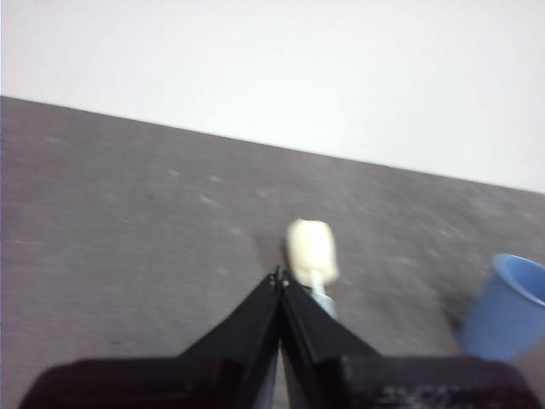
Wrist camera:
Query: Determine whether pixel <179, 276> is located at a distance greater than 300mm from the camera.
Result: Yes
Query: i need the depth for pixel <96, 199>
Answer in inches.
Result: 19.3in
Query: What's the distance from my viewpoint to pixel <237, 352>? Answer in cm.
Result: 8.0cm
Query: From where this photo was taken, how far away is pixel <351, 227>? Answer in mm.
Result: 614mm
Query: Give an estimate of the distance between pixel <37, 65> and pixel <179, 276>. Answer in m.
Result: 0.499m
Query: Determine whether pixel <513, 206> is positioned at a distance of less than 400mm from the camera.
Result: No
